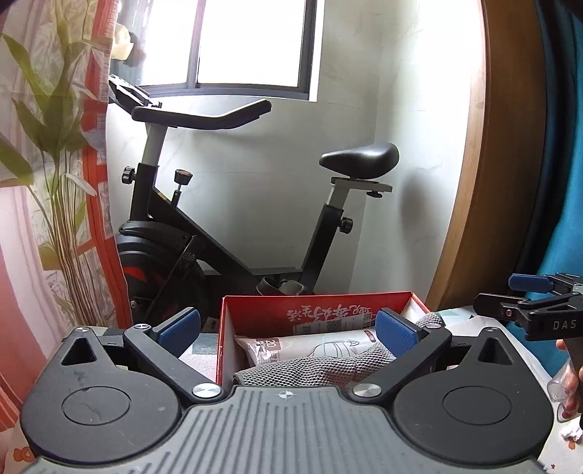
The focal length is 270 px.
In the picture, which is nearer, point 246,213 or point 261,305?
point 261,305

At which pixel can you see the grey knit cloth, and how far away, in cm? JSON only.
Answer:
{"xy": [321, 370], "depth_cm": 29.6}

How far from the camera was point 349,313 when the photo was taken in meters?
0.41

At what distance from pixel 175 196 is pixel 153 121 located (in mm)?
302

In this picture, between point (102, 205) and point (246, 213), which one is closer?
point (102, 205)

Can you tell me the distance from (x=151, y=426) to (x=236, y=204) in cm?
107.4

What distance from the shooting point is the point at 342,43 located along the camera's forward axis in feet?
2.88

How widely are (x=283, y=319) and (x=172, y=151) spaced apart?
2.826 ft

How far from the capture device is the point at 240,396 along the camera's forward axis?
0.188ft

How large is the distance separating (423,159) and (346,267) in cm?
68.4

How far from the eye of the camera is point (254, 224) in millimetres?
1126

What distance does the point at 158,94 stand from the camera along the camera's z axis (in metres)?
0.95

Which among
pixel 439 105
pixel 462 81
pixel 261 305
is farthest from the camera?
pixel 439 105

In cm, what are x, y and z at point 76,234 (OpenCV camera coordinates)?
(-44.9, -2.4, 45.4)

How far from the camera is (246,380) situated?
0.27 metres

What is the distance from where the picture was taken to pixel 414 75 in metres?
0.72

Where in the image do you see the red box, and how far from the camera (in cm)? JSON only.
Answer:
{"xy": [317, 310], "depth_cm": 40.4}

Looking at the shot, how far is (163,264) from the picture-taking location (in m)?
0.80

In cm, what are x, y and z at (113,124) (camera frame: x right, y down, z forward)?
(-69.6, -48.3, 85.0)
